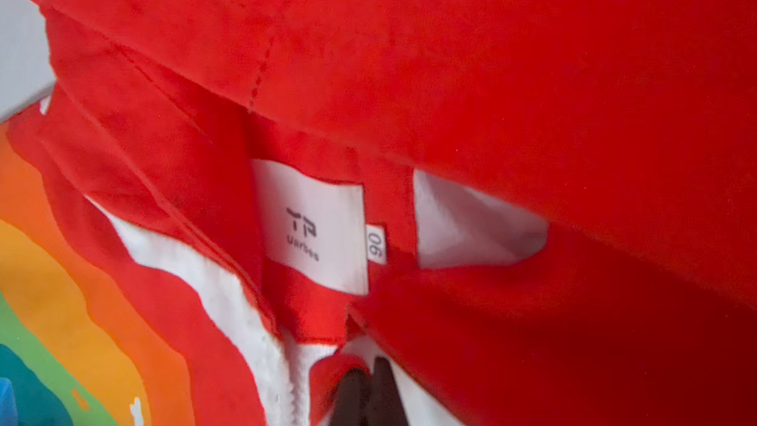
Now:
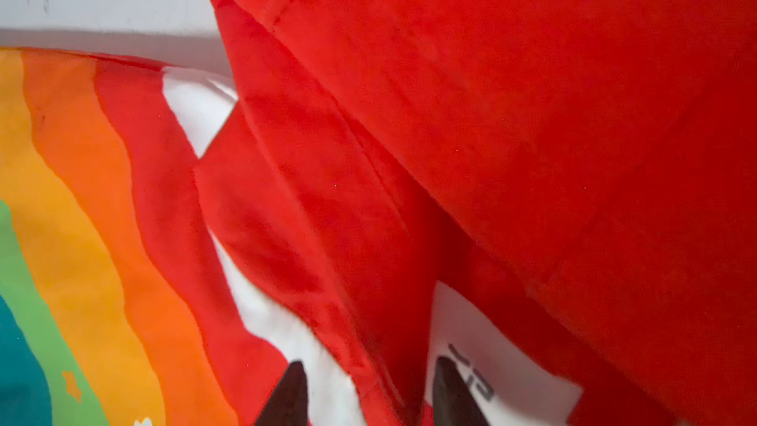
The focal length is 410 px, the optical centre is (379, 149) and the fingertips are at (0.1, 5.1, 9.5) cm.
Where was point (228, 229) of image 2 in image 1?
[86, 180]
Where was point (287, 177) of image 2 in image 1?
[90, 110]
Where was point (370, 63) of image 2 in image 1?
out of view
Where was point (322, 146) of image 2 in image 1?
[104, 73]
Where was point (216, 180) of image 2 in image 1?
[61, 144]
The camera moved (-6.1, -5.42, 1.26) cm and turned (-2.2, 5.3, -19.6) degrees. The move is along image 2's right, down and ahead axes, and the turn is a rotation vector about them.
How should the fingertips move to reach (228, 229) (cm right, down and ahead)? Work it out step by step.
Match in image 1: (86, 180)
Lens distortion: small
With the camera's turn undone = (86, 180) rotated by (2.2, -5.3, 19.6) degrees = (34, 52)
Parallax in x = 34 - 228 = -194 px
Pixels from centre = 34 - 379 = -345 px
Depth = (focal length · move right - pixels from centre · move ahead) / parallax = (410 · (-6.1) - (-345) · 1.26) / (-194) = (-2501 - (-434.7)) / (-194) = -2066.3 / (-194) = 10.7 cm
Right of the camera ≈ -3.9 cm
Down from the camera ≈ 1.9 cm
From the fingertips = (right, down, depth) - fingertips = (-3.9, 1.9, 10.7) - (0.1, 5.1, 9.5) = (-4.0, -3.2, 1.2) cm
Would the fingertips close on that exact spot? no
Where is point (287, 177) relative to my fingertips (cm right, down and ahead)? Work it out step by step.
Match in image 1: (90, 110)
Lens distortion: small
With the camera's turn undone = (90, 110) rotated by (2.2, -5.3, 19.6) degrees = (63, -18)
Parallax in x = 63 - 287 = -224 px
Pixels from centre = 63 - 379 = -316 px
Depth = (focal length · move right - pixels from centre · move ahead) / parallax = (410 · (-6.1) - (-316) · 1.26) / (-224) = (-2501 - (-398.16)) / (-224) = -2102.84 / (-224) = 9.4 cm
Right of the camera = (x - centre x) · depth / focal length = (287 - 379) · 9.4 / 410 = -2.1 cm
Down from the camera = (y - centre y) · depth / focal length = (177 - 149) · 9.4 / 410 = 0.6 cm
From the fingertips = (right, down, depth) - fingertips = (-2.1, 0.6, 9.4) - (0.1, 5.1, 9.5) = (-2.2, -4.5, -0.1) cm
Would the fingertips close on that exact spot? no
